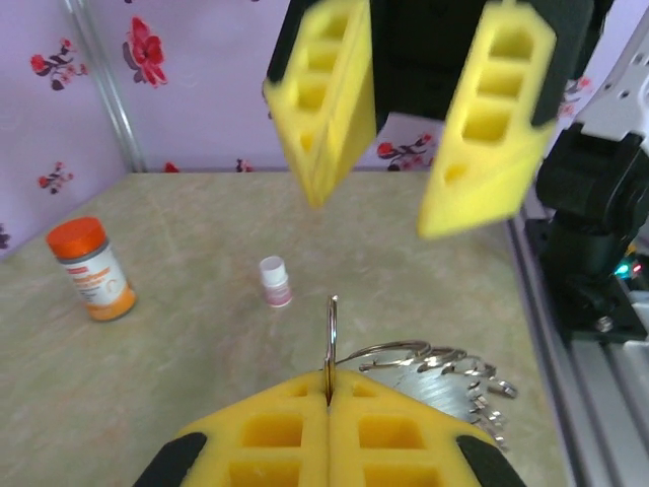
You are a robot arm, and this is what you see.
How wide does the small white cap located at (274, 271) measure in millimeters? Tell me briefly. 25 mm
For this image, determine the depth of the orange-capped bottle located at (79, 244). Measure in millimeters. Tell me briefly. About 392 mm.
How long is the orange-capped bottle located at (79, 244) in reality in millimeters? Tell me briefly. around 115 mm
